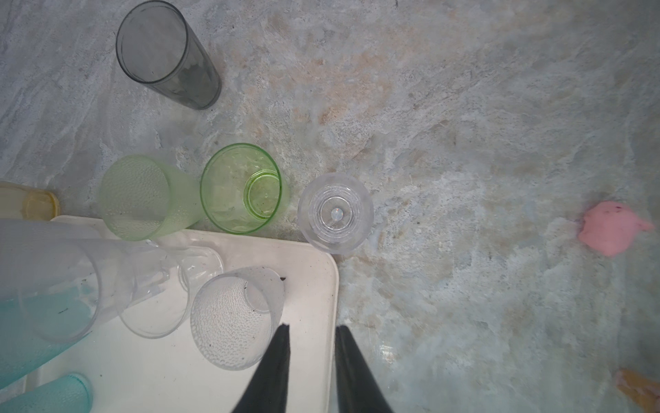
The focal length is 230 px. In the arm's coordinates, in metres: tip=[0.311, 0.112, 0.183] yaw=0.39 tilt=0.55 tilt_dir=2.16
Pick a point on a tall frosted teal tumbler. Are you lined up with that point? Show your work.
Tall frosted teal tumbler: at (65, 394)
Where the gripper would land: (328, 265)
Gap right in the image ≈ -0.306 m
Gap up in the image ≈ -0.142 m
Image right, in the arm's axes = (cos(yaw), sin(yaw)) = (cos(0.39), sin(0.39)) = (0.925, 0.380)
Image up, in the arm's axes = (-sin(yaw), cos(yaw)) = (-0.380, 0.925)
Move = gap right · image right + gap up · image up = -0.306 · (0.925, 0.380) + (-0.142) · (-0.380, 0.925) = (-0.229, -0.248) m
New position = tip + move = (0.311, 0.112) + (-0.229, -0.248) = (0.082, -0.136) m
Length of the move = √((-0.229)² + (-0.248)²) = 0.338 m
Lined up (within 0.02 m)? 0.338 ≥ 0.02, so no
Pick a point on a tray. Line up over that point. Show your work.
Tray: at (145, 374)
Where the gripper would land: (328, 265)
Gap right in the image ≈ -0.226 m
Gap up in the image ≈ -0.130 m
Image right, in the arm's axes = (cos(yaw), sin(yaw)) = (cos(0.39), sin(0.39)) = (0.925, 0.380)
Image up, in the arm's axes = (-sin(yaw), cos(yaw)) = (-0.380, 0.925)
Move = gap right · image right + gap up · image up = -0.226 · (0.925, 0.380) + (-0.130) · (-0.380, 0.925) = (-0.160, -0.206) m
New position = tip + move = (0.311, 0.112) + (-0.160, -0.206) = (0.151, -0.094) m
Length of the move = √((-0.160)² + (-0.206)²) = 0.261 m
Lined up to begin with (within 0.02 m)? 0.261 ≥ 0.02, so no
